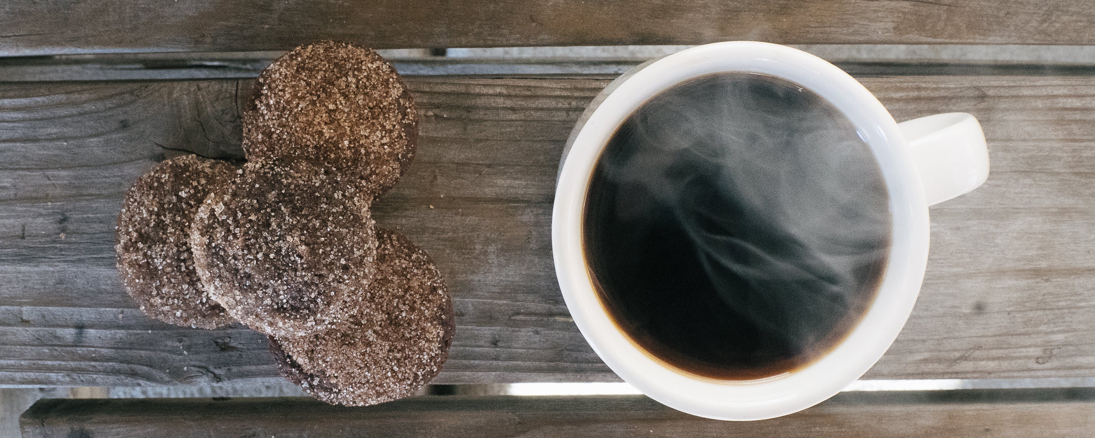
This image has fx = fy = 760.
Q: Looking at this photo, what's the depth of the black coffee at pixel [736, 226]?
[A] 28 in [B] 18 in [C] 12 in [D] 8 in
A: [D] 8 in
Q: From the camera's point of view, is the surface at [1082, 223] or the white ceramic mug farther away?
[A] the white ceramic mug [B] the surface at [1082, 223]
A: [B] the surface at [1082, 223]
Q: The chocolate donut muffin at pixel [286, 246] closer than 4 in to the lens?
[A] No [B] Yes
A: [A] No
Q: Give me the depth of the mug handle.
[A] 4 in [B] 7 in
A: [B] 7 in
